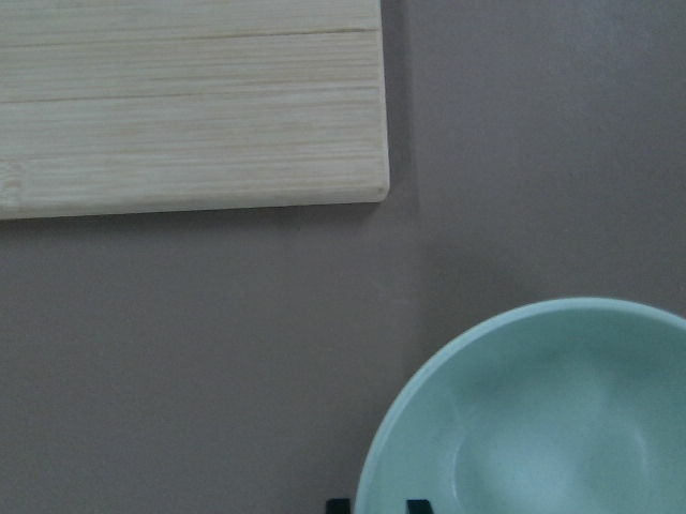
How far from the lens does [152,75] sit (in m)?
0.190

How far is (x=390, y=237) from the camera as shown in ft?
0.661

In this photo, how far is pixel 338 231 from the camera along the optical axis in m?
0.202

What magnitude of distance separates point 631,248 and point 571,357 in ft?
0.181

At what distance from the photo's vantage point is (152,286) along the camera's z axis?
0.655 ft

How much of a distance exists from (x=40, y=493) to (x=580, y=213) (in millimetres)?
240

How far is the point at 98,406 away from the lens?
19.5 centimetres

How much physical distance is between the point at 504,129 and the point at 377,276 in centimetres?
8.1

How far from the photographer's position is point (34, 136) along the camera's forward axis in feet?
0.616

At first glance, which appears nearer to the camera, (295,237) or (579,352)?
(579,352)

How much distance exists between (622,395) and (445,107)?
0.431 feet

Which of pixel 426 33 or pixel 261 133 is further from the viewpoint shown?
pixel 426 33

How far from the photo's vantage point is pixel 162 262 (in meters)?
0.200

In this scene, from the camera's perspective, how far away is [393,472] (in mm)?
161

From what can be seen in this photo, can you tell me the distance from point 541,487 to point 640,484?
3.6cm

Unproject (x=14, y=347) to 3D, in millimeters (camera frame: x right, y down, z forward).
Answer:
(-131, 35, 197)

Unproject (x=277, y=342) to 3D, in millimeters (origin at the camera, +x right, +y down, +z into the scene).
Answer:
(-26, 33, 198)

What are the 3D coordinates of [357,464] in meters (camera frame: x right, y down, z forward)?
(0.005, 0.079, 0.194)

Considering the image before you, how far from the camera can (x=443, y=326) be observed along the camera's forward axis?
0.651 feet

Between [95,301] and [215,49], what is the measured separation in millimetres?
110
